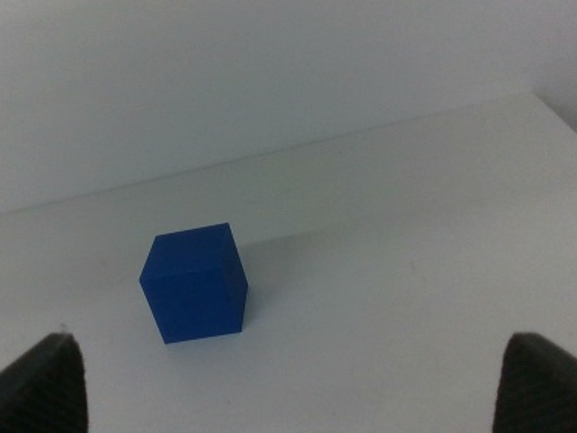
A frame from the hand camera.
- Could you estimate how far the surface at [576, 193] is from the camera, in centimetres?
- 48.1 centimetres
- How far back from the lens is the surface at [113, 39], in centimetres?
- 59.3 centimetres
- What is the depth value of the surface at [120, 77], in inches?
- 24.1 inches
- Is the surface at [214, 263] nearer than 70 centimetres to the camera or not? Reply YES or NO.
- YES
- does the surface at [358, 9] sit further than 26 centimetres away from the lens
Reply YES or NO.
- YES
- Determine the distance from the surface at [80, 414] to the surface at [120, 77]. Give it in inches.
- 21.2 inches
